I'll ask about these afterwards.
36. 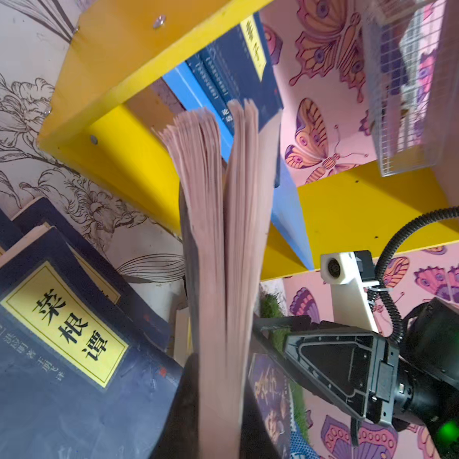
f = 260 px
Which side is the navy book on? left
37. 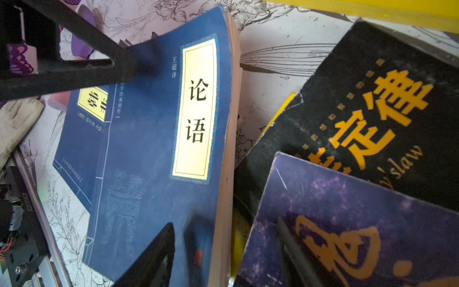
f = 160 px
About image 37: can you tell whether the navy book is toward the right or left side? left
